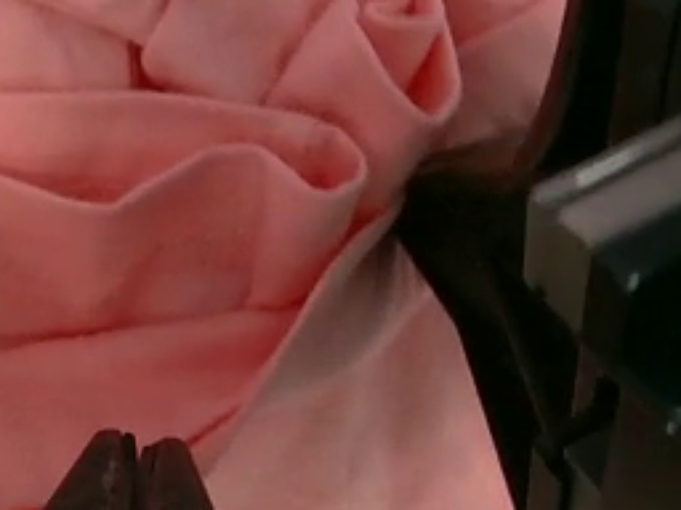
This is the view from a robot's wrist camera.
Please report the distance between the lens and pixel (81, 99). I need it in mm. 165mm.
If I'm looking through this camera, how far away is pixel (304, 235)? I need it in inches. 7.1in.
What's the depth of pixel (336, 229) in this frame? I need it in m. 0.181m.
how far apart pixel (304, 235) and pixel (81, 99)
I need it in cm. 4.4cm.
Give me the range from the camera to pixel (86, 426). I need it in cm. 17.7cm.
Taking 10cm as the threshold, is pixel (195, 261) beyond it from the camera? Yes.
